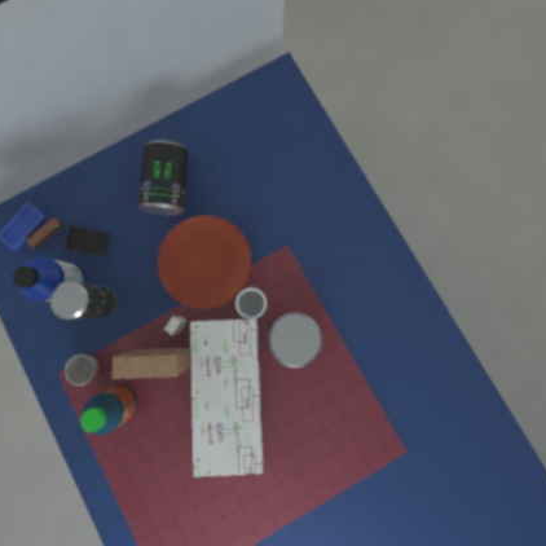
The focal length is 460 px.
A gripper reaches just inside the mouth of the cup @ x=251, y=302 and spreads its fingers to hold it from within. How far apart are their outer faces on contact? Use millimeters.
40

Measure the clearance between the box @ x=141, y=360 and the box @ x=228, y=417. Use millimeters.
9

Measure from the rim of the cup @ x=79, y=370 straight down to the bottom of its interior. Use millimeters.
39

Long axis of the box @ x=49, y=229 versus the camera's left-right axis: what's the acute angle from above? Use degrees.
43

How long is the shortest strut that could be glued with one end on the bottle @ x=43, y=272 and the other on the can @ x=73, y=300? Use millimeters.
10

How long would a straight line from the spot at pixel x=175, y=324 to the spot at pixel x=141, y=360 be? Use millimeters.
83

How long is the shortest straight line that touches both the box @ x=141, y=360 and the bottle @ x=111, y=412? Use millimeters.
31

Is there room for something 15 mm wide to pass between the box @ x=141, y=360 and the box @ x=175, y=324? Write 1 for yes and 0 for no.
1

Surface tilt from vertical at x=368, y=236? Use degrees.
90

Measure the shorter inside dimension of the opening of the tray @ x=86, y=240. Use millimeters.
35

